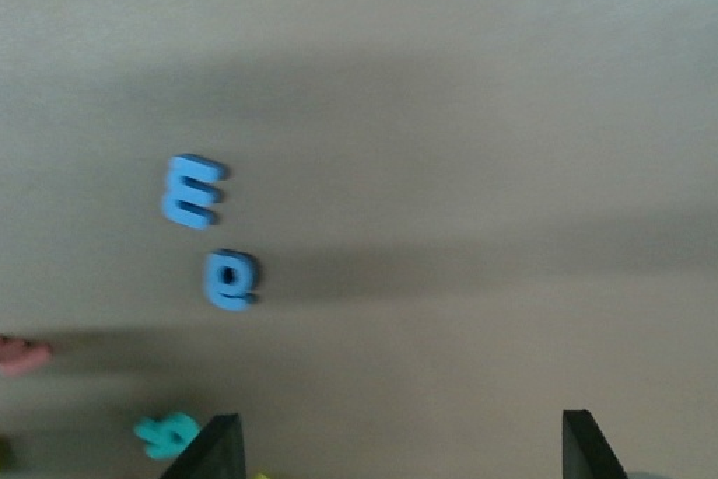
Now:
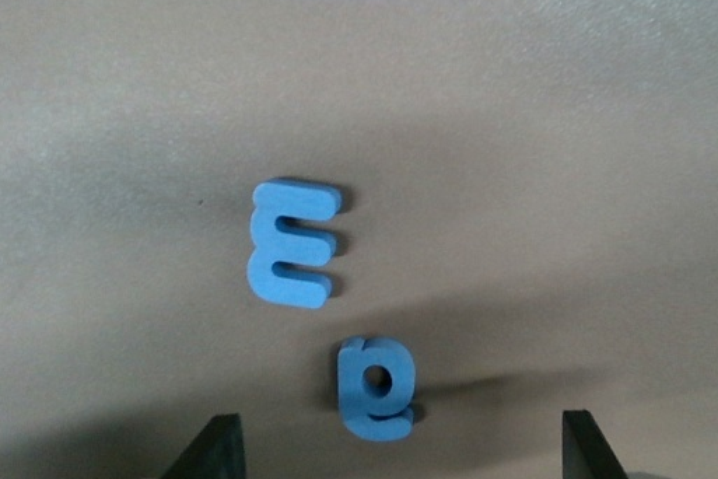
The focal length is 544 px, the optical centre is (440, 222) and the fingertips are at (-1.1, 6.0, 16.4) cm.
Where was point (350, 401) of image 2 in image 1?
[209, 283]
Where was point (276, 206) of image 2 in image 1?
[182, 170]
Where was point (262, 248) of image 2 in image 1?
[170, 191]
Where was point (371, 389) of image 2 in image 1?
[223, 279]
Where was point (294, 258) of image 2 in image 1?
[189, 199]
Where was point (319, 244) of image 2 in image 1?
[206, 195]
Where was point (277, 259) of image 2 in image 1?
[179, 199]
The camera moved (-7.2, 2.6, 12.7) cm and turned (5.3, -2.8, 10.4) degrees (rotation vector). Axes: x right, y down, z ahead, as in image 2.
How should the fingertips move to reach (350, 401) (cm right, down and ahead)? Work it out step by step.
Match in image 1: (209, 283)
Lens distortion: small
With the camera's turn undone = (209, 283) rotated by (-5.3, 2.8, -10.4) degrees = (255, 371)
Parallax in x = 255 - 350 = -95 px
Pixels from centre = 255 - 440 = -185 px
Depth = (focal length · move right - pixels from centre · move ahead) / parallax = (544 · (-7.2) - (-185) · 12.7) / (-95) = (-3916.8 - (-2349.5)) / (-95) = -1567.3 / (-95) = 16.5 cm
Right of the camera = (x - centre x) · depth / focal length = (350 - 440) · 16.5 / 544 = -2.7 cm
Down from the camera = (y - centre y) · depth / focal length = (401 - 222) · 16.5 / 544 = 5.4 cm
Offset = (right, down, depth) - fingertips = (-2.7, 5.4, 16.5) - (-1.1, 6.0, 16.4) = (-1.6, -0.6, 0.1) cm
Would the fingertips close on that exact spot? yes
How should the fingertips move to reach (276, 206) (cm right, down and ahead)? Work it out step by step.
Match in image 1: (182, 170)
Lens distortion: too large to triangulate
Estimated depth ≈ 15.3 cm
Right of the camera = (x - centre x) · depth / focal length = (276 - 440) · 15.3 / 544 = -4.6 cm
Down from the camera = (y - centre y) · depth / focal length = (206 - 222) · 15.3 / 544 = -0.5 cm
Offset = (right, down, depth) - fingertips = (-4.6, -0.5, 15.3) - (-1.1, 6.0, 16.4) = (-3.5, -6.5, -1.1) cm
Would the fingertips close on that exact spot? no
